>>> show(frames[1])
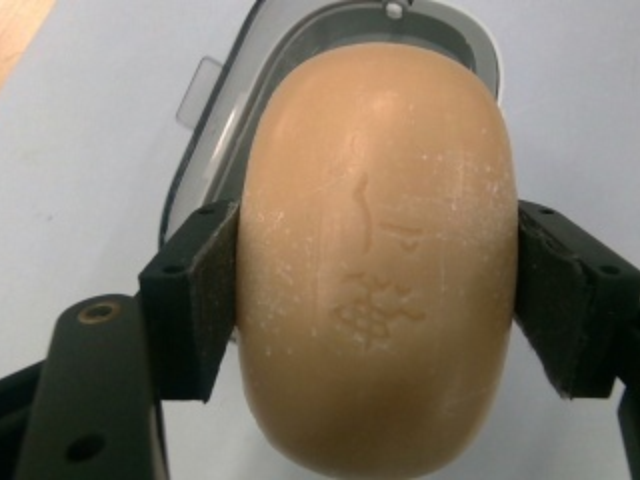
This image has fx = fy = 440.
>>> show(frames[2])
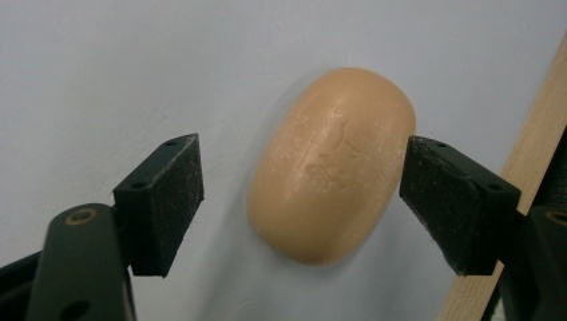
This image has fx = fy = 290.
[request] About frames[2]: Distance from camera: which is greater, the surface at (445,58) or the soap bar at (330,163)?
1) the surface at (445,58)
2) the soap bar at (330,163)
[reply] 1) the surface at (445,58)
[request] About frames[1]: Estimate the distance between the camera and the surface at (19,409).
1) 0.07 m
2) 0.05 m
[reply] 1) 0.07 m
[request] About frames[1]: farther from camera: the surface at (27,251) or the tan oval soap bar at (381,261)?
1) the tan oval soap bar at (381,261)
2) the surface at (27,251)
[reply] 2) the surface at (27,251)
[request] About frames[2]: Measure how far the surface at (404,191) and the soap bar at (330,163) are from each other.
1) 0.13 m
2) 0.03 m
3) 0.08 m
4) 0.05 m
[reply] 2) 0.03 m
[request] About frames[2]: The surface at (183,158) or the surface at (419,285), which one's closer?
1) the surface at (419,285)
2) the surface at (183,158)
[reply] 2) the surface at (183,158)
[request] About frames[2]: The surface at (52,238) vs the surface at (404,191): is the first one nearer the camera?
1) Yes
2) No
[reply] 1) Yes
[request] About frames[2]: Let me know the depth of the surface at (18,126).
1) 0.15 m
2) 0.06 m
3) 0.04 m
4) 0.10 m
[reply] 1) 0.15 m
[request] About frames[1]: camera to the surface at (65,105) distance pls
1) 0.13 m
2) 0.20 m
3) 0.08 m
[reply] 2) 0.20 m
